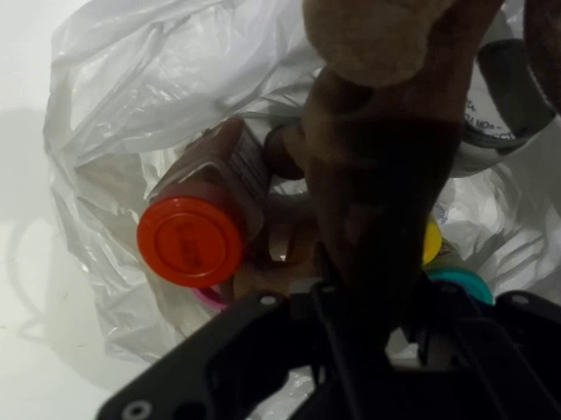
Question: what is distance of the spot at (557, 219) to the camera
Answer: 0.258 metres

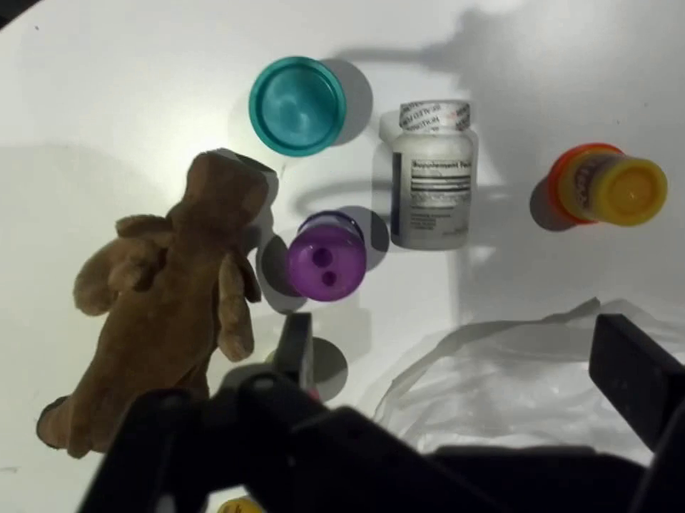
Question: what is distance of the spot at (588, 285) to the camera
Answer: 0.349 metres

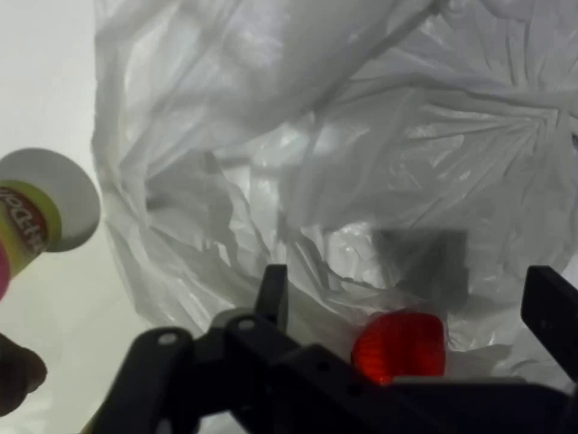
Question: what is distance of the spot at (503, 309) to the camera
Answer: 0.224 metres

